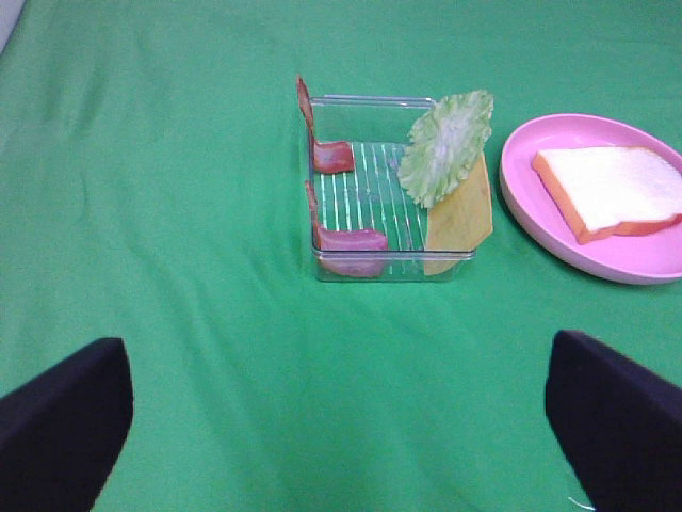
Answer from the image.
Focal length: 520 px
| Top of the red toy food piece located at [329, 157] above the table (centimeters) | 8.1 |
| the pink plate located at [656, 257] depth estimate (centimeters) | 48.5 |
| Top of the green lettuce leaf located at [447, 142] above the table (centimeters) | 8.7 |
